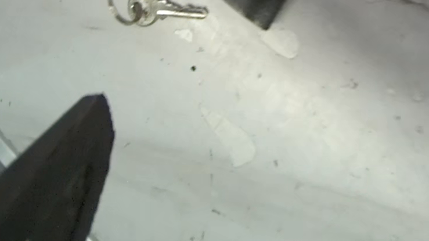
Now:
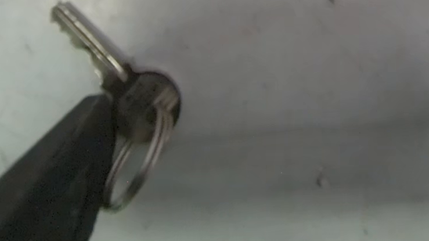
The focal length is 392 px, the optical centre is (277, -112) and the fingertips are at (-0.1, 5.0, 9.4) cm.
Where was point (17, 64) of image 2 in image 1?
[230, 101]
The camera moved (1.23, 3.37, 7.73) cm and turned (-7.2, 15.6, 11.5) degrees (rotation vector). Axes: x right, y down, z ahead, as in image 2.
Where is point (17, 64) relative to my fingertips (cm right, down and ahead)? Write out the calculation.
Same point in image 1: (230, 101)
Lens distortion: small
With the camera's turn undone = (230, 101) rotated by (7.2, -15.6, -11.5) degrees = (162, 66)
Disparity in x = 162 - 17 = 145 px
Pixels from centre = 162 - 277 = -115 px
Depth = (focal length · move right - pixels from centre · move ahead) / disparity = (392 · 1.23 - (-115) · 7.73) / 145 = (482.16 - (-888.95)) / 145 = 1371.11 / 145 = 9.5 cm
Right of the camera ≈ -6.3 cm
Down from the camera ≈ 4.0 cm
From the fingertips = (right, down, depth) - fingertips = (-6.3, 4.0, 9.5) - (-0.1, 5.0, 9.4) = (-6.2, -1.0, 0.1) cm
Would closing now pinch that exact spot? no
